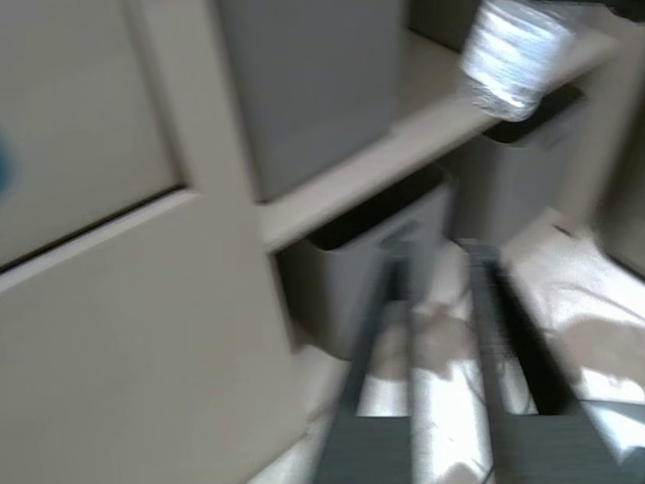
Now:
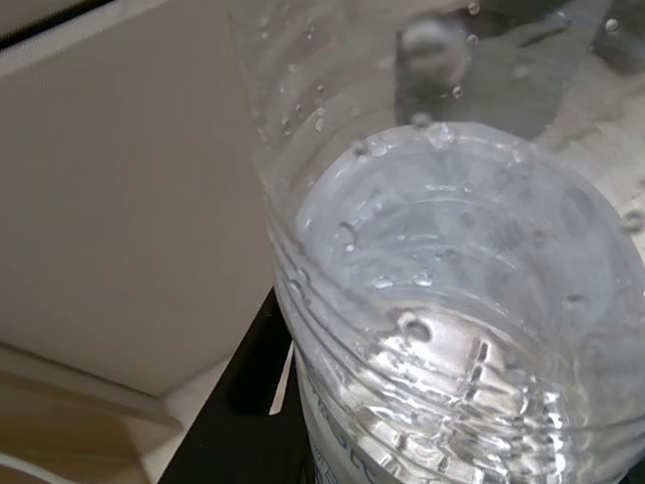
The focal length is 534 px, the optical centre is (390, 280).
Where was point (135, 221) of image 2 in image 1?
[59, 412]
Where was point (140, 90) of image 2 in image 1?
[70, 304]
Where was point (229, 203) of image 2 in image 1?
[144, 389]
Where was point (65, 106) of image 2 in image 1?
[9, 322]
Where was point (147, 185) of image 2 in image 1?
[72, 379]
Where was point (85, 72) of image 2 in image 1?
[28, 296]
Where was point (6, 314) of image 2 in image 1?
out of view
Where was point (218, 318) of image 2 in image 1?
out of view
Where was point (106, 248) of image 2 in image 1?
[30, 439]
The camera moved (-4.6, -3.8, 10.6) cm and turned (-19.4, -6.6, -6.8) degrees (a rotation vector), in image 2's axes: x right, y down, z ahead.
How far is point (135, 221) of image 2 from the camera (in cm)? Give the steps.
Match in image 1: (59, 412)
Lens distortion: small
Corrected for the turn = (59, 412) rotated by (19.4, 6.6, 6.8) degrees = (141, 193)
Parallax in y = 193 - 221 = -28 px
Pixels from centre = 193 - 280 = -87 px
Depth = (focal length * move down - pixels from centre * move ahead) / parallax = (534 * (-3.8) - (-87) * 10.6) / (-28) = (-2029.2 - (-922.2)) / (-28) = -1107 / (-28) = 39.5 cm
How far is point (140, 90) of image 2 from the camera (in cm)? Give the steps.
Match in image 1: (70, 304)
Lens distortion: small
Corrected for the turn = (70, 304) rotated by (19.4, 6.6, 6.8) degrees = (145, 88)
Parallax in x = 145 - 140 = 5 px, too small to triangulate
Depth: about 31.2 cm
